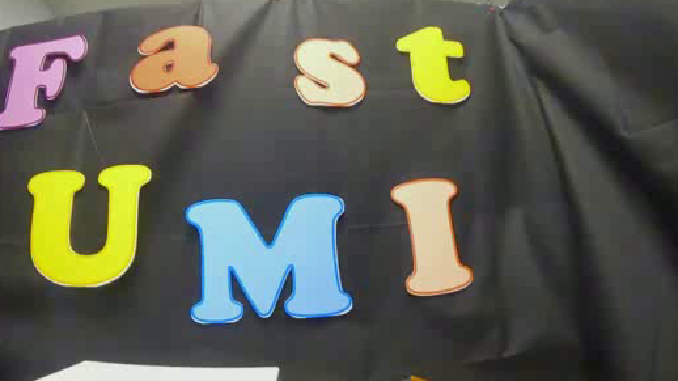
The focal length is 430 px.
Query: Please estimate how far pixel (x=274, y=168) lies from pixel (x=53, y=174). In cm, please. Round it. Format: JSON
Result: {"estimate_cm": 55}
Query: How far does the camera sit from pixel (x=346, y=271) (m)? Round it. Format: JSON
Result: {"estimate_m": 0.90}
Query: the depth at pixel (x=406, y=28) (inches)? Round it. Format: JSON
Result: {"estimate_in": 46}
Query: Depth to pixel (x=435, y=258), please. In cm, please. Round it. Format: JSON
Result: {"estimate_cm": 94}
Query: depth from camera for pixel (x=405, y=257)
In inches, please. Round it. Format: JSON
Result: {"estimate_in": 37}
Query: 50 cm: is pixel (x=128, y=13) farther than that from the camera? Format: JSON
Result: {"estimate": true}
